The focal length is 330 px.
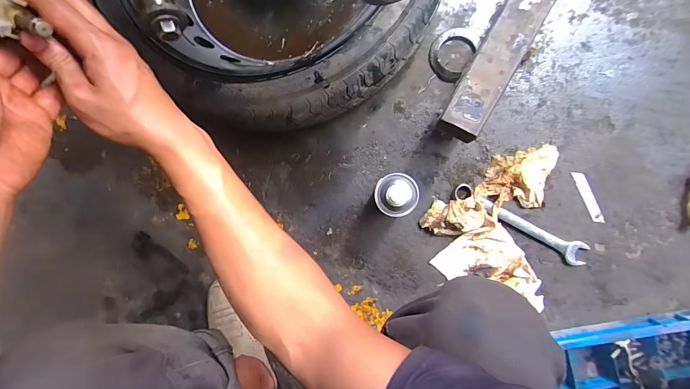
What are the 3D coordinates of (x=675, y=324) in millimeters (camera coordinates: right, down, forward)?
(571, 225, 565)

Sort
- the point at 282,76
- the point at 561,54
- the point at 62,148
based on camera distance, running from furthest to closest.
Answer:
1. the point at 62,148
2. the point at 561,54
3. the point at 282,76

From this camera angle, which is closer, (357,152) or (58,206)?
(357,152)

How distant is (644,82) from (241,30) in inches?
30.55

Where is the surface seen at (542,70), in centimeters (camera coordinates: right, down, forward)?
(36.7, -23.0, 60.6)

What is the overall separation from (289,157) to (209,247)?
368 millimetres

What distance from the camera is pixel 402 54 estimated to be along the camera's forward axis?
530mm

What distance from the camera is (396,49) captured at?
510 millimetres

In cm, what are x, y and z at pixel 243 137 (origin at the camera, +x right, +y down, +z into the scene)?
(-20.2, -11.4, 65.1)

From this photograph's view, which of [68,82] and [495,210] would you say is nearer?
[68,82]

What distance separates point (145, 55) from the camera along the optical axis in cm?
51.4

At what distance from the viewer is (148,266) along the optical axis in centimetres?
70.5

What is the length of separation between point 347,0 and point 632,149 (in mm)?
621

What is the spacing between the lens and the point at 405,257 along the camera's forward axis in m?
0.645

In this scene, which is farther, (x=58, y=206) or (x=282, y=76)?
(x=58, y=206)

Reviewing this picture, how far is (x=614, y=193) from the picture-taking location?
1.951ft

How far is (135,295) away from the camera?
0.713 meters

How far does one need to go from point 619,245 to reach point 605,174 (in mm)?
138

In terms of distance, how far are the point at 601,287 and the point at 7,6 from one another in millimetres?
879

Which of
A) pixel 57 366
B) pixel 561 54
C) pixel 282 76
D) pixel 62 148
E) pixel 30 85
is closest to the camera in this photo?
pixel 57 366

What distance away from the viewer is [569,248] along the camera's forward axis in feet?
2.021

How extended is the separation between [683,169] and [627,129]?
10.9 centimetres

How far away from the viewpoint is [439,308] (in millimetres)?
283
